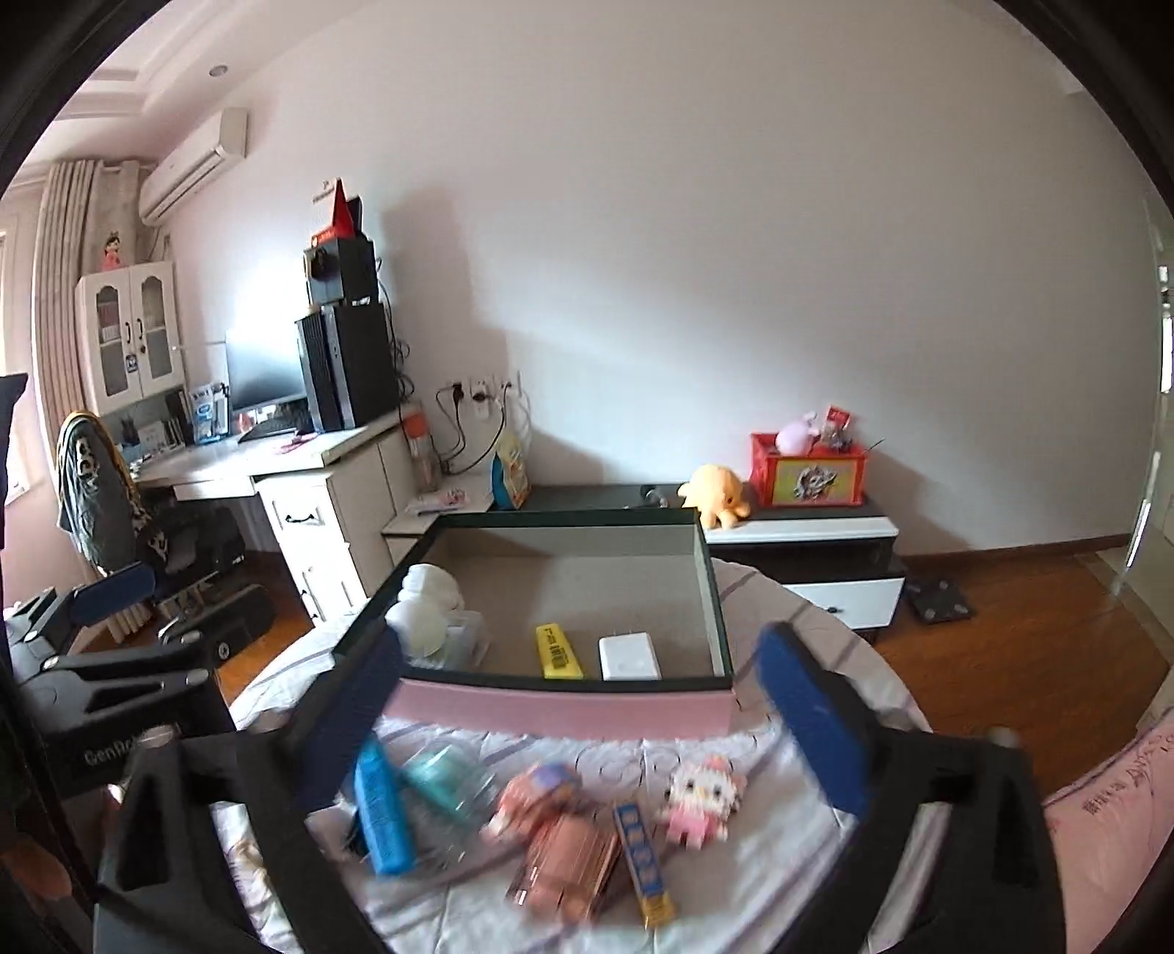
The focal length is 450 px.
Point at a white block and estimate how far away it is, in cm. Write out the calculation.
Location: (625, 657)
Edges: (600, 661), (655, 655)
Apparent size = √((655 − 600)² + (661 − 655)²) = 55 px
True size ≈ 3.8 cm
Distance from the camera = focal length × true size / apparent size = 450 × 3.8 / 55 = 31.1 cm
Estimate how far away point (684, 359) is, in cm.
126.8
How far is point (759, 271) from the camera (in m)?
1.12
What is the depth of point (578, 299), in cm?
124.5
